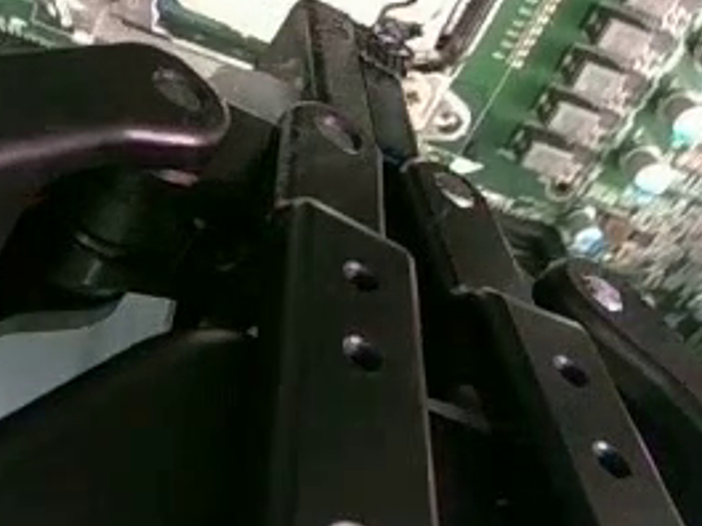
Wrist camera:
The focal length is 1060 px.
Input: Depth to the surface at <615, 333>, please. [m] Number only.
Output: 0.117
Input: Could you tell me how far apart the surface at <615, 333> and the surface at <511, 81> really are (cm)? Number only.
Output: 11.6
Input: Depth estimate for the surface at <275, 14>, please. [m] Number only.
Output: 0.203
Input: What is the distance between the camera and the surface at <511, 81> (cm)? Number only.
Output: 22.4
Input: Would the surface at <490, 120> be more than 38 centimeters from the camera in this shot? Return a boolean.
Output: False
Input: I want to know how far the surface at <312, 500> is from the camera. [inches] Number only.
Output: 2.7
